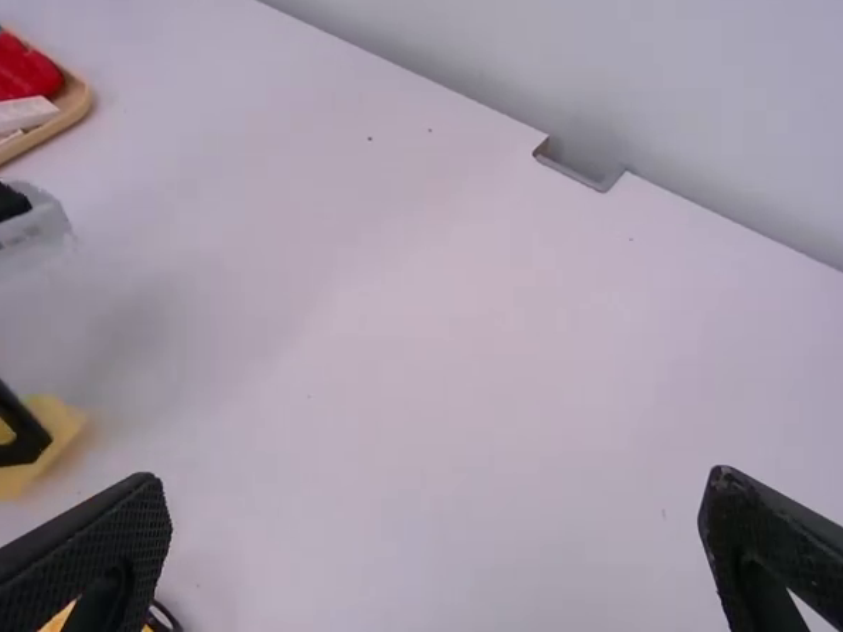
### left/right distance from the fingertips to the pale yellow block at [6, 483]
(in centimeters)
21.3 centimeters to the left

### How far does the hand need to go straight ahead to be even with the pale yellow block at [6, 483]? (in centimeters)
Approx. 13.6 centimeters

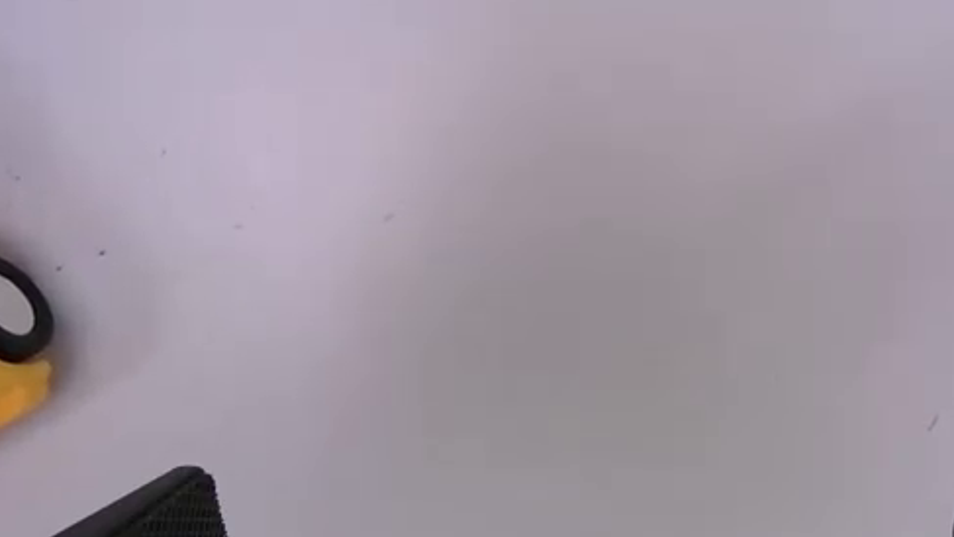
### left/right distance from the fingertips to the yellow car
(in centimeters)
13.1 centimeters to the left

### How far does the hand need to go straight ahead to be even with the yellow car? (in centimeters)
Approx. 7.4 centimeters

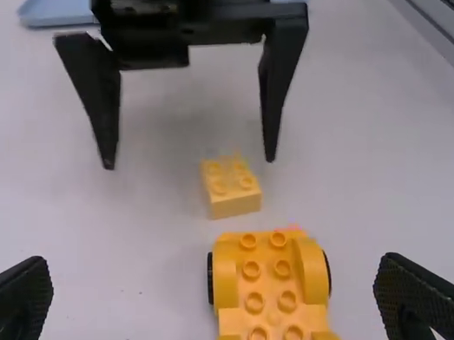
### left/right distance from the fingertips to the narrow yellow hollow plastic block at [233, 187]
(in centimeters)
1.3 centimeters to the right

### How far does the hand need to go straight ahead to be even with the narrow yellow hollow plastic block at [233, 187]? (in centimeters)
Approx. 11.5 centimeters

